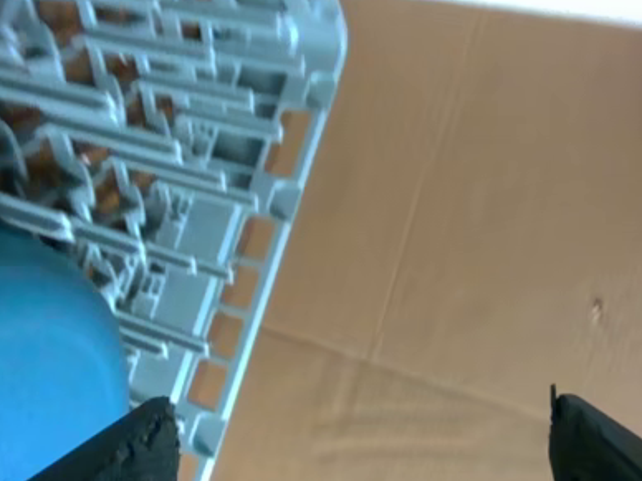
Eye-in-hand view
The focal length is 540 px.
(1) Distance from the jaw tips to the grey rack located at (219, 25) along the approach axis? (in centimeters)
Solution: 30.3 centimeters
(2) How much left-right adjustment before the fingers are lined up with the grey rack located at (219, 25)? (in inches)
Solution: 3.5 inches left
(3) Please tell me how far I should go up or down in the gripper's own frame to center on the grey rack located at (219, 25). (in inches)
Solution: 2.2 inches up
